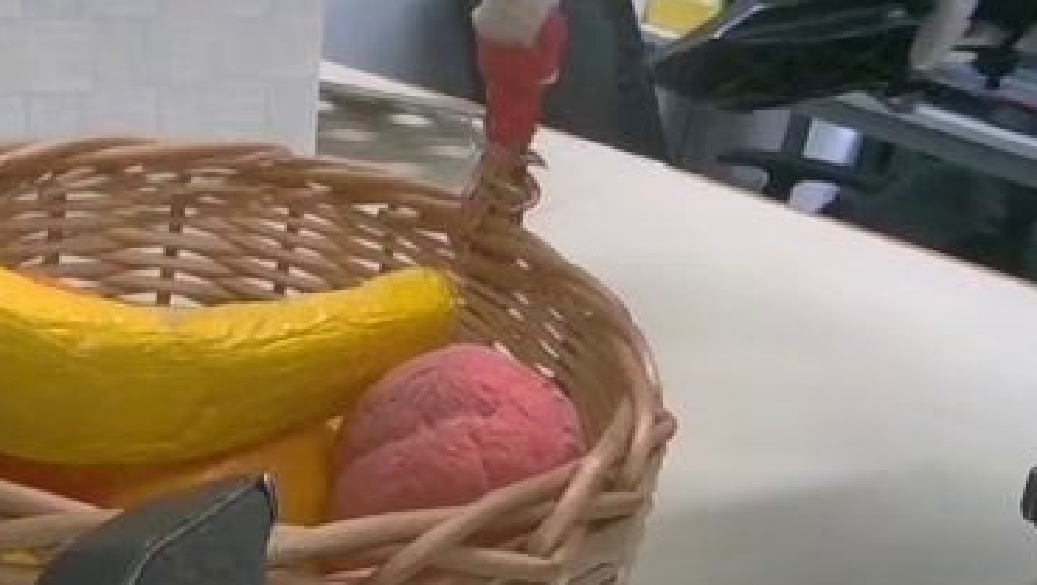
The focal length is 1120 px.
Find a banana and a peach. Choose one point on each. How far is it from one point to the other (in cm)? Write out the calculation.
Banana: pixel (108, 352), depth ~ 21.4 cm
Peach: pixel (456, 431), depth ~ 22.6 cm
Offset in the image plane ~ 6.8 cm
Depth offset = 22.6 - 21.4 = 1.2 cm
Distance = sqrt(offset in the image plane**2 + depth offset**2) = sqrt(6.8**2 + 1.2**2) = 6.9 cm
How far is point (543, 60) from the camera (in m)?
0.271
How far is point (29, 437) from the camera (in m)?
0.217
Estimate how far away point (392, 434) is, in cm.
23.4
